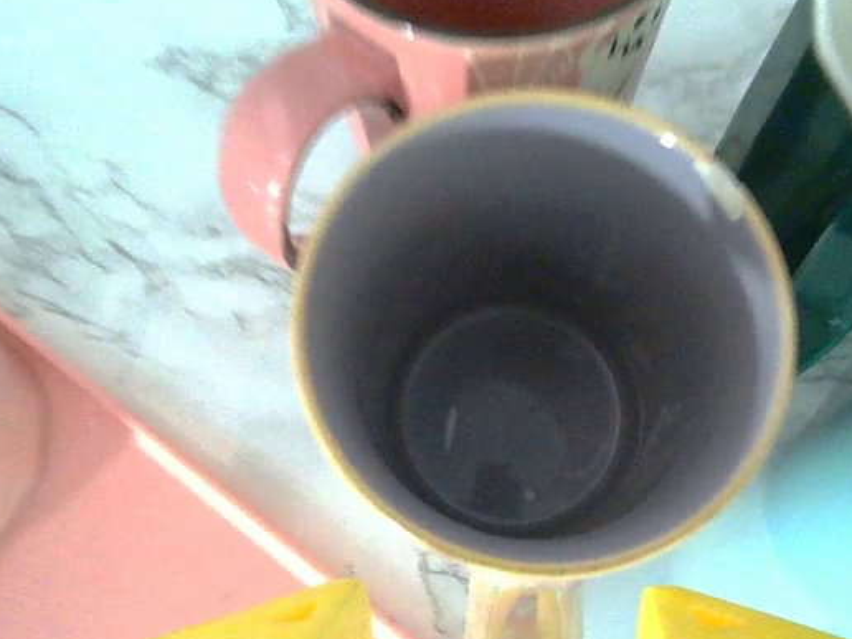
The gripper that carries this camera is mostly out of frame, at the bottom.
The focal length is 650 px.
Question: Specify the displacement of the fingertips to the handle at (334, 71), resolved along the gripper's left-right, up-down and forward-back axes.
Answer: Move the gripper 3.4 centimeters left, 7.1 centimeters up and 7.0 centimeters forward.

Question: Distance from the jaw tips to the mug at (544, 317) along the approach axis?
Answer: Roughly 13.7 centimeters ahead of the tips.

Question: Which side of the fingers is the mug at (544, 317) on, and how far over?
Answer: Best guess: 1.2 centimeters right.

